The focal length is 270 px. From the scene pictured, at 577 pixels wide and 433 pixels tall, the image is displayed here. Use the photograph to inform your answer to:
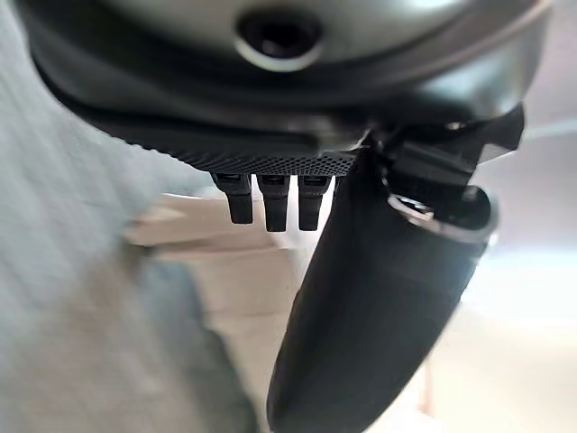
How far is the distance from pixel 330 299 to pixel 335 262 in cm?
1.1

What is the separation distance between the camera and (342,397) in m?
0.089

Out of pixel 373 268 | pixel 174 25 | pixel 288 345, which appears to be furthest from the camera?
pixel 288 345

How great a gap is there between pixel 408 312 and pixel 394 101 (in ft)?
0.164

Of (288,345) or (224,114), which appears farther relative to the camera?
(288,345)

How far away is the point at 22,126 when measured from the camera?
20.62 inches

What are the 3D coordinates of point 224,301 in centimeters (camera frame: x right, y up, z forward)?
(-21.9, -21.1, 77.3)

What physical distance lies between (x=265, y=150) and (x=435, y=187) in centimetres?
4.1

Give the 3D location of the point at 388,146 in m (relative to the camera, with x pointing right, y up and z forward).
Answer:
(0.019, 0.018, 0.061)

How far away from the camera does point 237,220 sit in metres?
0.167

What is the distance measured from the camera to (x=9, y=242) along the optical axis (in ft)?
1.669

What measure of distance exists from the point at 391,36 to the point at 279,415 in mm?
118

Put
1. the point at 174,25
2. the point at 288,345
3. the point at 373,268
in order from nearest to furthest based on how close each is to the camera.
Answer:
the point at 174,25 < the point at 373,268 < the point at 288,345

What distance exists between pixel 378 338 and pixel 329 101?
0.061 metres

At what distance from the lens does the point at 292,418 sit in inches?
3.86

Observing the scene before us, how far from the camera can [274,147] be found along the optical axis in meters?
0.062

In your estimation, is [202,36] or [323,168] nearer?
[202,36]

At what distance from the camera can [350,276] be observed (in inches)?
2.77

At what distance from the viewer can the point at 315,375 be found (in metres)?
0.087

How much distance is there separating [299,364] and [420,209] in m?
0.062

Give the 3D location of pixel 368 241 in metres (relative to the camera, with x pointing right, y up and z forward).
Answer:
(0.016, -0.003, 0.066)

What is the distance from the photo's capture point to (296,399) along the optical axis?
9.4 centimetres

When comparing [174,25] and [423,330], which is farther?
[423,330]
